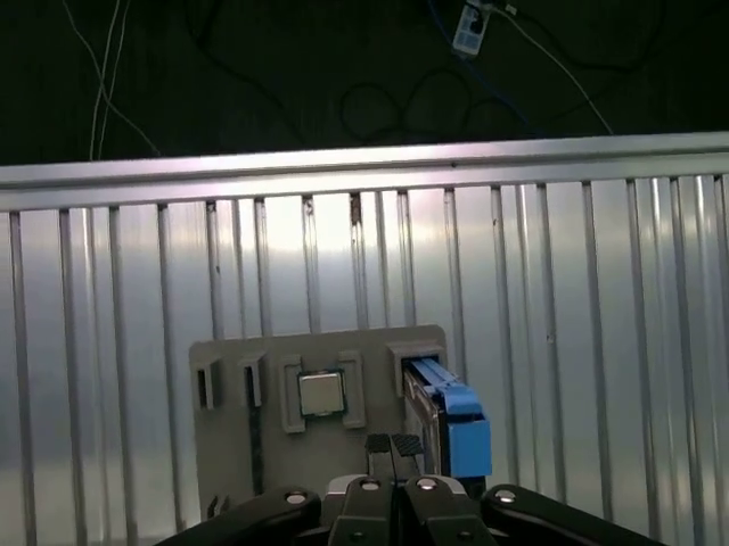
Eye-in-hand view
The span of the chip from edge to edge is 0.034m.
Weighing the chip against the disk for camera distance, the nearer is the disk.
